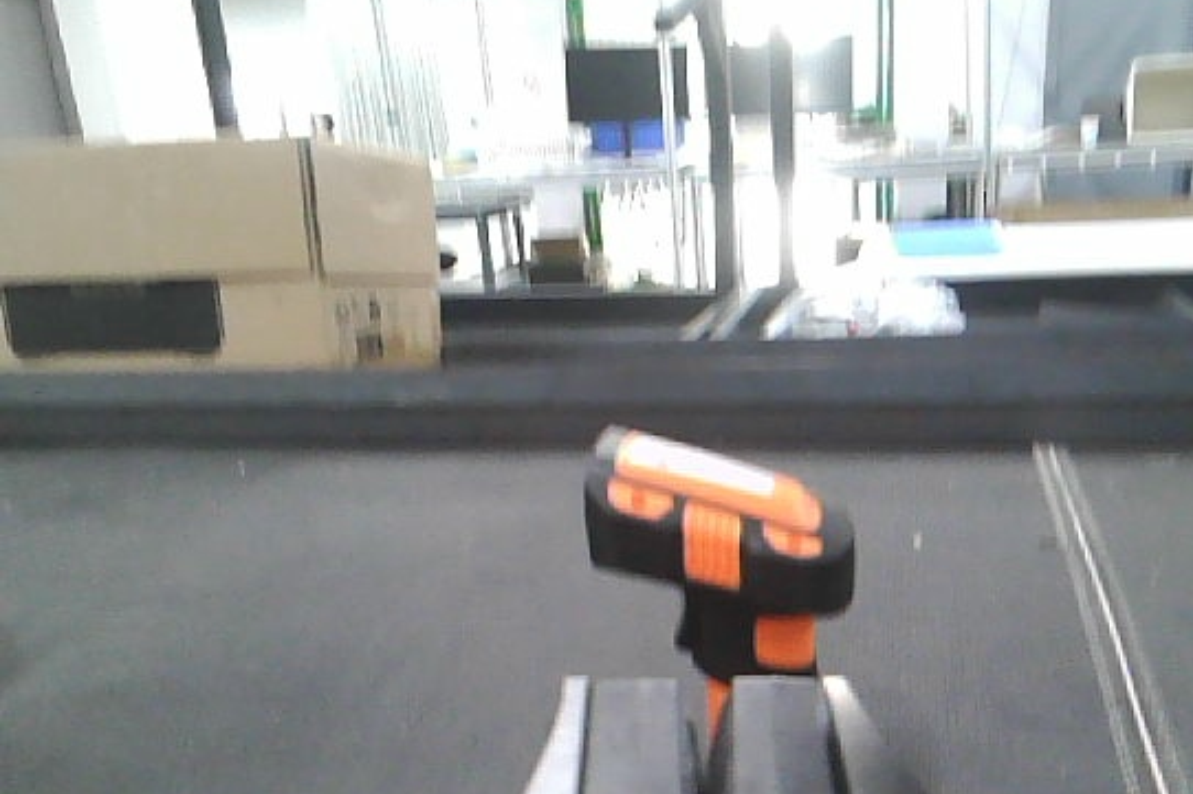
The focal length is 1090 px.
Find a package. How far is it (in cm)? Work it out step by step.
Position in the image: (212, 251)
Edge pixels: (220, 141), (220, 368)
Size in the image = 368 - 141 = 227 px
Actual size: about 22.0 cm
Depth = focal length * actual size / size in the image = 1090 * 22.0 / 227 = 105.6 cm
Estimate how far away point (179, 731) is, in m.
0.59
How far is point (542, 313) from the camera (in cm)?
185.0
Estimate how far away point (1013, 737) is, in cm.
54.0
